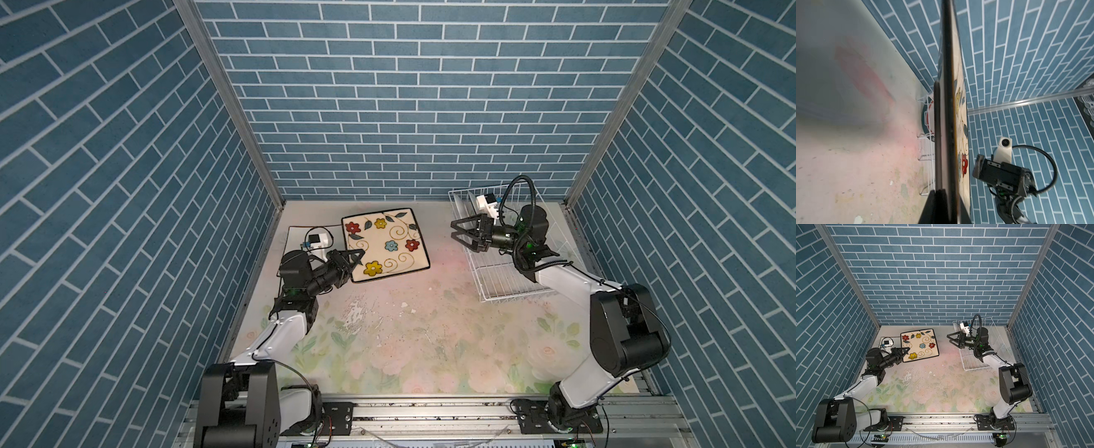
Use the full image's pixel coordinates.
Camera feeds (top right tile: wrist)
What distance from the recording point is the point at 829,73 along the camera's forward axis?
0.716ft

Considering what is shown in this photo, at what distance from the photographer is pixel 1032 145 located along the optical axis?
29.58 inches

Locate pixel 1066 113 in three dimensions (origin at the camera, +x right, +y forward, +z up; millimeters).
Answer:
(726, 751, -8)

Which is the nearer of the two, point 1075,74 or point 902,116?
point 902,116

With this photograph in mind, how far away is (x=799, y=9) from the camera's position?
7.77 inches

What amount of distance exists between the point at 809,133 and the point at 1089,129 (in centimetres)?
112.4

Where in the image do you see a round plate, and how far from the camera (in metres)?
[926, 116], 0.506 metres

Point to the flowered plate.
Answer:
[949,116]

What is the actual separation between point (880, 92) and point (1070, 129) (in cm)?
98.5

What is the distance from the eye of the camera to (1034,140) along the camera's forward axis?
0.756 m

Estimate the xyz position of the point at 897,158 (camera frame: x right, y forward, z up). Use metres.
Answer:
(-0.135, 0.348, -0.124)

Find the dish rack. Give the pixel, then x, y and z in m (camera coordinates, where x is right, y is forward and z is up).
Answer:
[926,165], at (-0.078, 0.517, -0.210)

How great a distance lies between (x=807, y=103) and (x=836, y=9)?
0.615 feet

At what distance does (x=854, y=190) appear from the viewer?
0.221 m

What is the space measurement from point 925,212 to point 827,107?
0.240 metres

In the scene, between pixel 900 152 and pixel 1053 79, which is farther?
pixel 1053 79

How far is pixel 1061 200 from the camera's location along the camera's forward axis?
0.627 metres

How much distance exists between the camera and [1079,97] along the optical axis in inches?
29.76

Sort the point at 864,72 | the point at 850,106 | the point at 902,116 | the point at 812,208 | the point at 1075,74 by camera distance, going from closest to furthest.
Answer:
the point at 812,208, the point at 850,106, the point at 864,72, the point at 902,116, the point at 1075,74

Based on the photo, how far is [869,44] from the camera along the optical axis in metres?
0.324
